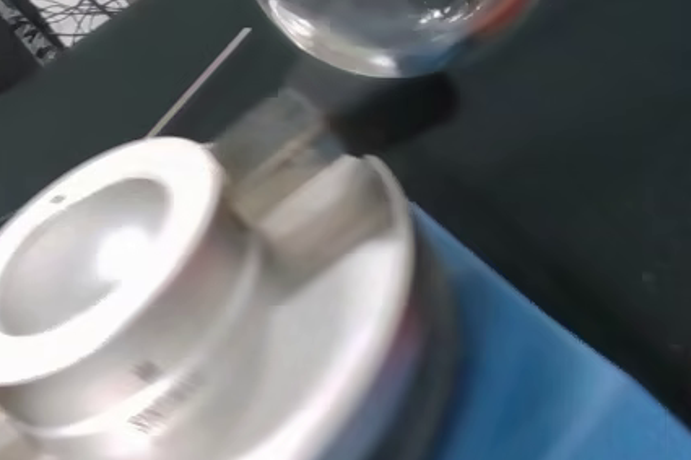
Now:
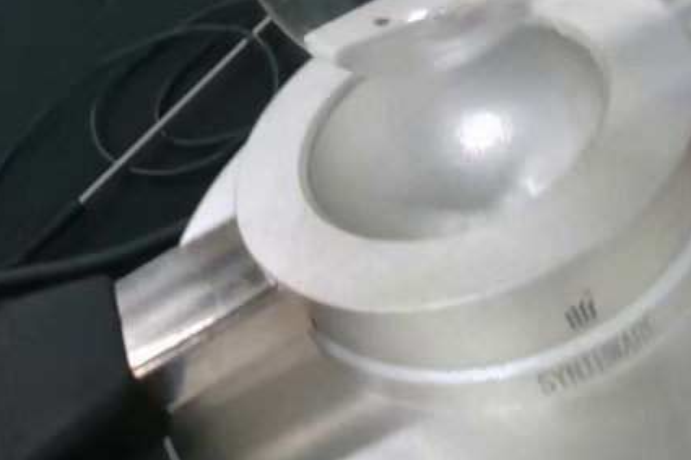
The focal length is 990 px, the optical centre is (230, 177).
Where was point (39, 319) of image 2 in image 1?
out of view
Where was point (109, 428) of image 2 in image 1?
out of view
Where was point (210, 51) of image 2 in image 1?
hidden
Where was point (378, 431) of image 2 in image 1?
out of view
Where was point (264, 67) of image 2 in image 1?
hidden
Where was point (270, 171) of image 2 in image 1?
out of view
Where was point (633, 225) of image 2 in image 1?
[163, 304]
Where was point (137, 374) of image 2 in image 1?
out of view
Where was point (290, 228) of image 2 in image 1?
out of view
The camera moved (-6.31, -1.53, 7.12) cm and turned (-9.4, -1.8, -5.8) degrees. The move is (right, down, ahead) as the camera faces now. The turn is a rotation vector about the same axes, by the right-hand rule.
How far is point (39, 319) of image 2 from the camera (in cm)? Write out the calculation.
In image 1: out of view, so can't triangulate
Estimated depth ≈ 18.5 cm
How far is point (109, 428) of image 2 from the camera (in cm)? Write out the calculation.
In image 1: out of view, so can't triangulate
Estimated depth ≈ 16.5 cm
